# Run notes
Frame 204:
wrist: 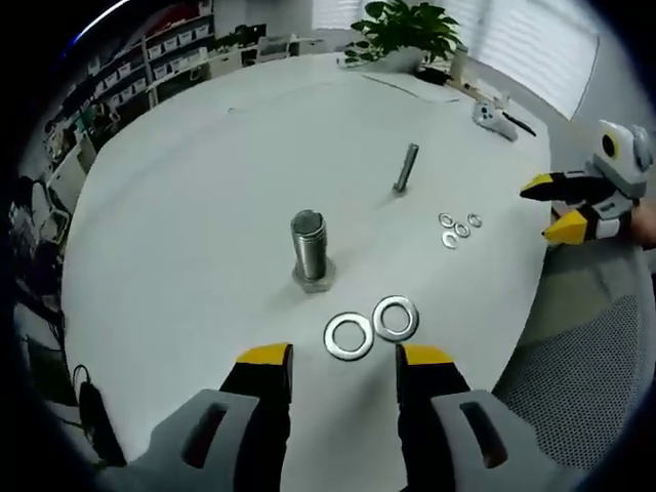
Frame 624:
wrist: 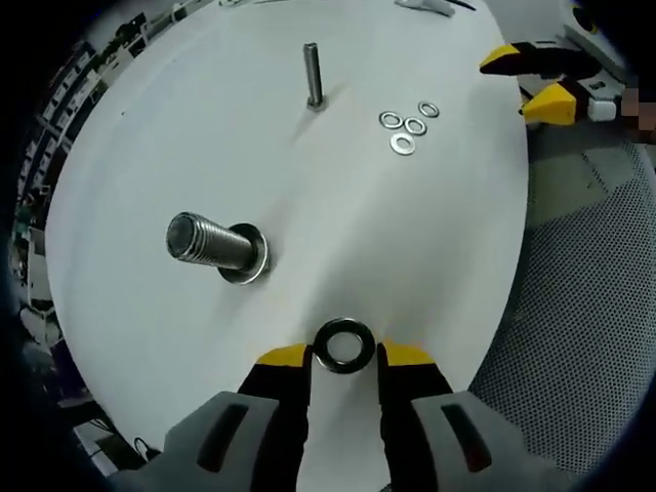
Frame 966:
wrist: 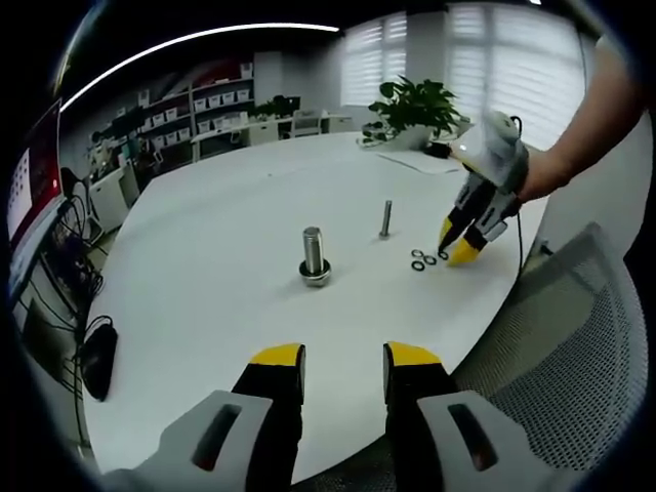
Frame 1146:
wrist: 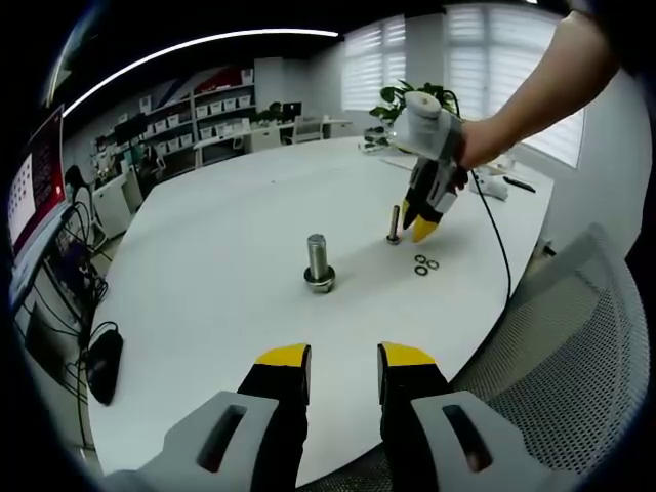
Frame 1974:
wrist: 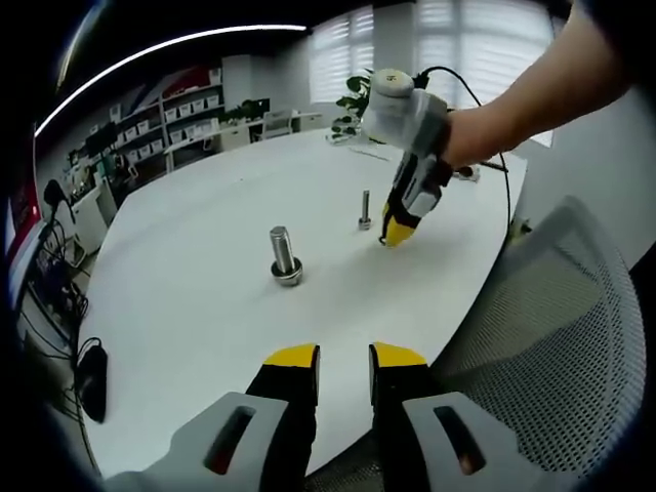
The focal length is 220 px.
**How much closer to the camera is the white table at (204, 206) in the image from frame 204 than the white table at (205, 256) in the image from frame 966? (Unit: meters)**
0.087

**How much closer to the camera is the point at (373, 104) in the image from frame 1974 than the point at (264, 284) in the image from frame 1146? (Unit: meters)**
0.108

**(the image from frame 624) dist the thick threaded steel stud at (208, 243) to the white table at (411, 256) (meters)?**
0.112

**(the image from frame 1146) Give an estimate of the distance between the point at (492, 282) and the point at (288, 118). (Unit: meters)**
3.782

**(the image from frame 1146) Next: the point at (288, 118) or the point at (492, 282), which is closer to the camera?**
point at (492, 282)

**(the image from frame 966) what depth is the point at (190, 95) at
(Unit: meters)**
2.965

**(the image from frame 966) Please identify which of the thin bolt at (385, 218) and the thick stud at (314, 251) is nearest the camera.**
thick stud

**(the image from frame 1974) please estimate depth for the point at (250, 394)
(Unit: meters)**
0.064

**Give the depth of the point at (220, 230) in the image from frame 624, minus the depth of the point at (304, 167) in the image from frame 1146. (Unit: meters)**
-0.598

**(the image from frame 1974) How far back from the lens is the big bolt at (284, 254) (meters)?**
0.229

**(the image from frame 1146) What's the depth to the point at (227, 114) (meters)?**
3.679

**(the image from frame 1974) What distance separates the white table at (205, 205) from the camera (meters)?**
0.439

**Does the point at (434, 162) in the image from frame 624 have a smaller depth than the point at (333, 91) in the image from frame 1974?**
yes

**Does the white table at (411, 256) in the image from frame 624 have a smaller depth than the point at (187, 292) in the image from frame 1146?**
yes

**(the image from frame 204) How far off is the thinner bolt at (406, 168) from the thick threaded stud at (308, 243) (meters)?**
0.136

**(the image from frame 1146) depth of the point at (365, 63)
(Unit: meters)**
2.757

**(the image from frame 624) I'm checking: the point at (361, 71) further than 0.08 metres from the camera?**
yes

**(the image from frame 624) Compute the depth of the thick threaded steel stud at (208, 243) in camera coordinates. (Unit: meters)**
0.074

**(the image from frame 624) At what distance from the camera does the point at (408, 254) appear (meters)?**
0.132

